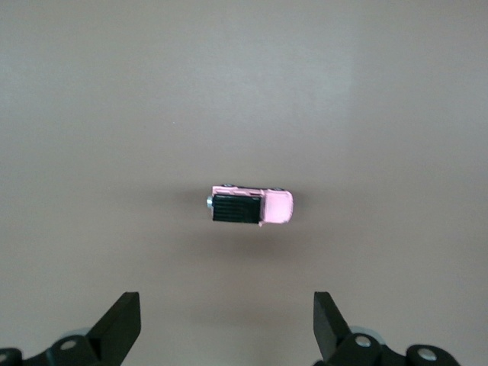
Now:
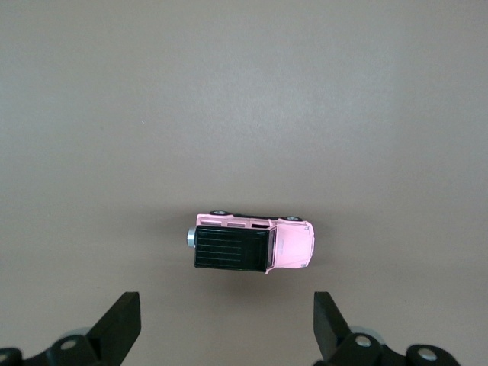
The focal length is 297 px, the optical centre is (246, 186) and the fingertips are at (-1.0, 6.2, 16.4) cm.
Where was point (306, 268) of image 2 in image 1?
[287, 223]
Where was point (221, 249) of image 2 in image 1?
[230, 209]
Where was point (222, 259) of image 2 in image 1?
[230, 216]
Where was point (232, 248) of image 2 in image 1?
[237, 208]
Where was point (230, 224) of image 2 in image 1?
[235, 193]
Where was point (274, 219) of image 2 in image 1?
[265, 189]
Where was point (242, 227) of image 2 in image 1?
[243, 195]
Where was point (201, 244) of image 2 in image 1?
[217, 206]
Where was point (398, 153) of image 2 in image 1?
[354, 140]
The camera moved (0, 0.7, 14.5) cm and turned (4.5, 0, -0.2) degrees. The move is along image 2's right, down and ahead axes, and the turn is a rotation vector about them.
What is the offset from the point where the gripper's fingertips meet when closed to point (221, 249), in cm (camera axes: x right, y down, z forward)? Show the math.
Same point in image 1: (230, 209)
Lens distortion: small
With the camera's turn undone = (230, 209) rotated by (-4.5, 0, 0.2) degrees = (230, 233)
Disparity in y = 233 - 249 = -16 px
Pixels from centre = 233 - 186 = 47 px
Depth = (focal length * move down - pixels from centre * move ahead) / disparity = (297 * 0.7 - 47 * 14.5) / (-16) = (207.9 - 681.5) / (-16) = -473.6 / (-16) = 29.6 cm
Right of the camera = (x - centre x) * depth / focal length = (221 - 246) * 29.6 / 297 = -2.5 cm
Down from the camera = (y - centre y) * depth / focal length = (249 - 186) * 29.6 / 297 = 6.3 cm
From the fingertips = (right, down, depth) - fingertips = (-2.5, 6.3, 29.6) - (-1.0, 6.2, 16.4) = (-1.5, 0.1, 13.2) cm
If I closed now, would that point be between the fingertips? no
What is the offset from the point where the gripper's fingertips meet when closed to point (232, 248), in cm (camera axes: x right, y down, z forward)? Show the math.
Same point in image 1: (237, 208)
Lens distortion: small
With the camera's turn undone = (237, 208) rotated by (-4.5, 0, 0.2) degrees = (237, 232)
Disparity in y = 232 - 248 = -16 px
Pixels from centre = 232 - 186 = 46 px
Depth = (focal length * move down - pixels from centre * move ahead) / disparity = (297 * 0.7 - 46 * 14.5) / (-16) = (207.9 - 667) / (-16) = -459.1 / (-16) = 28.7 cm
Right of the camera = (x - centre x) * depth / focal length = (232 - 246) * 28.7 / 297 = -1.4 cm
Down from the camera = (y - centre y) * depth / focal length = (248 - 186) * 28.7 / 297 = 6.0 cm
From the fingertips = (right, down, depth) - fingertips = (-1.4, 6.0, 28.7) - (-1.0, 6.2, 16.4) = (-0.4, -0.2, 12.3) cm
If I closed now, would that point be between the fingertips? no
